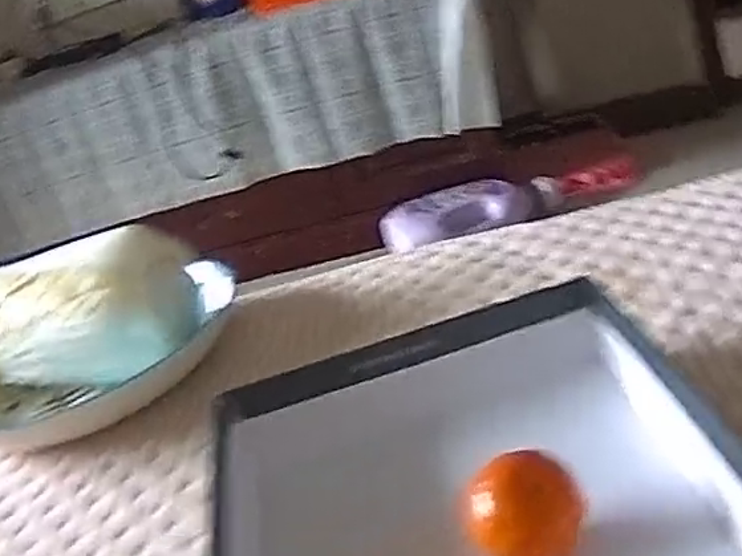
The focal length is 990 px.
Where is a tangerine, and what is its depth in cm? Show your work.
Pixel: (522, 512)
Opposite edges: (466, 497), (583, 520)
Size in the image = √((583 − 466)² + (520 − 497)²) = 119 px
Real size ≈ 4.0 cm
Depth = focal length × real size ÷ size in the image = 990 × 4.0 ÷ 119 = 33.3 cm
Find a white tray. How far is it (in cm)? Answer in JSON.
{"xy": [345, 465], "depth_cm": 41.8}
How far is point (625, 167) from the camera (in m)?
1.911
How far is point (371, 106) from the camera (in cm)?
181.8
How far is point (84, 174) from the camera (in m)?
1.930
